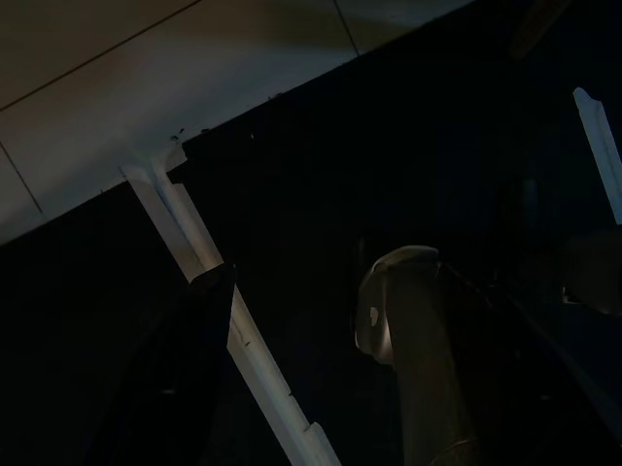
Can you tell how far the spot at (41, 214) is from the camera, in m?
0.594

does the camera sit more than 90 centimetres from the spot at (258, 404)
no

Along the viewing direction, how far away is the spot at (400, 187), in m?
0.609

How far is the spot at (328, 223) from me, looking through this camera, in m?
0.613

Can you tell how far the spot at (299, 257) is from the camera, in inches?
24.2

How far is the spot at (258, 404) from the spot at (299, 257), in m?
0.244

